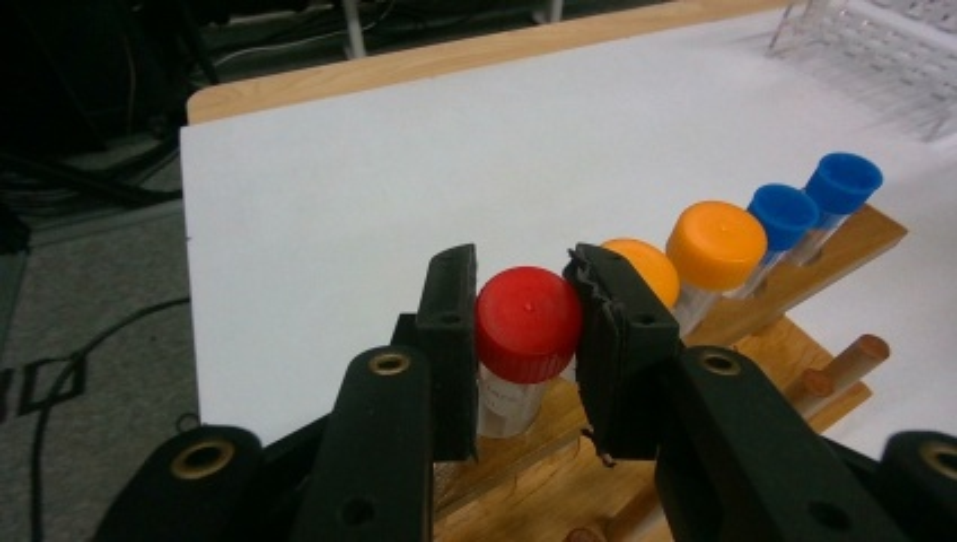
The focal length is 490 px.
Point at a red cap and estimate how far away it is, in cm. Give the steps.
Position in the image: (527, 303)
Endpoints: (529, 267), (529, 382)
Size in pixels = 382 - 267 = 115 px
Physical size: about 2.2 cm
Distance = focal length * physical size / size in pixels = 490 * 2.2 / 115 = 9.4 cm
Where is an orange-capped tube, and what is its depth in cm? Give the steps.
Position in the image: (716, 249)
Endpoints: (673, 228), (730, 289)
Size in pixels = sqrt((730 - 673)^2 + (289 - 228)^2) = 83 px
Physical size: about 2.0 cm
Distance = focal length * physical size / size in pixels = 490 * 2.0 / 83 = 11.8 cm
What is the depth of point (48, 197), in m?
1.25
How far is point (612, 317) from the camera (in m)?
0.08
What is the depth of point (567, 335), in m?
0.09
